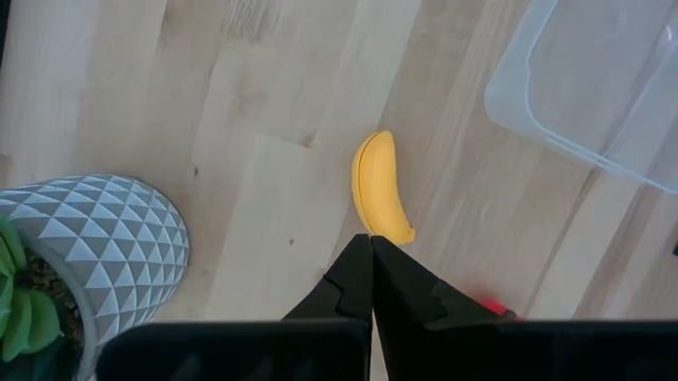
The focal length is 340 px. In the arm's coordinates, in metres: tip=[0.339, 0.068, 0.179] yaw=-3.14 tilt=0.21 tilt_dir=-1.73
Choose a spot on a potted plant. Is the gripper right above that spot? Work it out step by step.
Potted plant: at (74, 266)
Where the gripper would land: (348, 187)
Gap right in the picture ≈ -0.145 m
Gap up in the picture ≈ -0.027 m
Picture right, in the arm's axes = (cos(yaw), sin(yaw)) = (cos(-3.14), sin(-3.14)) = (-1.000, -0.002)
Picture up, in the arm's axes = (-sin(yaw), cos(yaw)) = (0.002, -1.000)
Move = gap right × picture right + gap up × picture up = -0.145 × (-1.000, -0.002) + (-0.027) × (0.002, -1.000) = (0.145, 0.027) m
Target = tip + move = (0.339, 0.068) + (0.145, 0.027) = (0.484, 0.095) m
Length of the move = √(0.145² + 0.027²) = 0.147 m
Lined up (within 0.02 m)? 0.147 ≥ 0.02, so no
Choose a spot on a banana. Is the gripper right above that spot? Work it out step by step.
Banana: at (380, 196)
Where the gripper would land: (348, 187)
Gap right in the picture ≈ 0.024 m
Gap up in the picture ≈ -0.005 m
Picture right, in the arm's axes = (cos(yaw), sin(yaw)) = (cos(-3.14), sin(-3.14)) = (-1.000, -0.002)
Picture up, in the arm's axes = (-sin(yaw), cos(yaw)) = (0.002, -1.000)
Move = gap right × picture right + gap up × picture up = 0.024 × (-1.000, -0.002) + (-0.005) × (0.002, -1.000) = (-0.024, 0.005) m
Target = tip + move = (0.339, 0.068) + (-0.024, 0.005) = (0.315, 0.073) m
Length of the move = √((-0.024)² + 0.005²) = 0.025 m
Lined up (within 0.02 m)? 0.025 ≥ 0.02, so no
